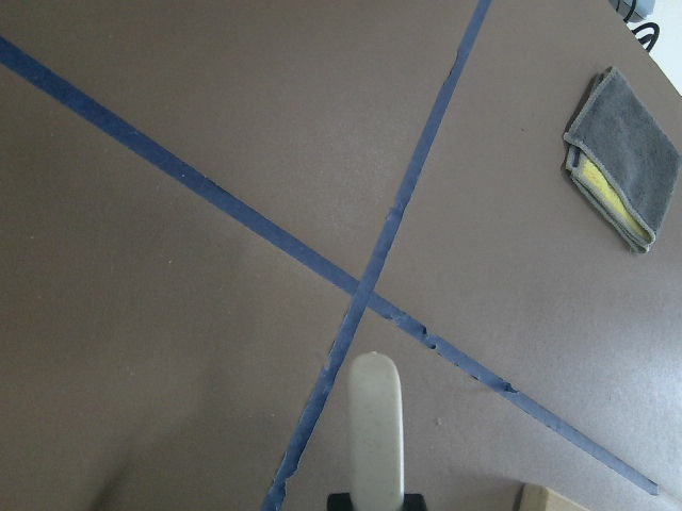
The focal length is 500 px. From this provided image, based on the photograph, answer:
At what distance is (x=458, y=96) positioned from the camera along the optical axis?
0.342 m

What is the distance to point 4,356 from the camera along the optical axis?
188mm

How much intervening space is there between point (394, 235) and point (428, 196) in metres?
0.040

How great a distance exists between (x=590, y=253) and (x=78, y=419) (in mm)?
373

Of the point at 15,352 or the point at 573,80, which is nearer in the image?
the point at 15,352

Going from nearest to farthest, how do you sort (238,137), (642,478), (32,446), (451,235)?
(32,446), (238,137), (451,235), (642,478)

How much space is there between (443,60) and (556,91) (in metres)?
0.127

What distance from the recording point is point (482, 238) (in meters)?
0.335

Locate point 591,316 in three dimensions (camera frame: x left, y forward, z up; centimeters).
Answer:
(-19.6, 38.8, -4.6)

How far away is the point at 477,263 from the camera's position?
0.329 meters

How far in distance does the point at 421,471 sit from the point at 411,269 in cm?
11.5

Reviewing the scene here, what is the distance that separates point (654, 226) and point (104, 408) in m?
0.442

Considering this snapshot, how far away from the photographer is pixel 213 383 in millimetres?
227

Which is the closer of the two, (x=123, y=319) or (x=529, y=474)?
(x=123, y=319)

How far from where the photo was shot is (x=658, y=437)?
16.26 inches

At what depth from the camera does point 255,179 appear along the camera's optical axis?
0.253 metres

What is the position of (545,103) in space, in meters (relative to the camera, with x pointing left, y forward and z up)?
(-0.163, 0.396, 0.124)

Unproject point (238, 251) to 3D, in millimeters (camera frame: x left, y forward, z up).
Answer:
(51, 243, 3)

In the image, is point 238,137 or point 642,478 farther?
point 642,478

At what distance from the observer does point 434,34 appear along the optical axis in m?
0.339

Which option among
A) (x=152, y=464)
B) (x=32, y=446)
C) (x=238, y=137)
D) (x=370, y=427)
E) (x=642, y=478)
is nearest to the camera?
(x=370, y=427)

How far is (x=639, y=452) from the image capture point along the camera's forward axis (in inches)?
15.58

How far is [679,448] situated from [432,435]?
285 millimetres
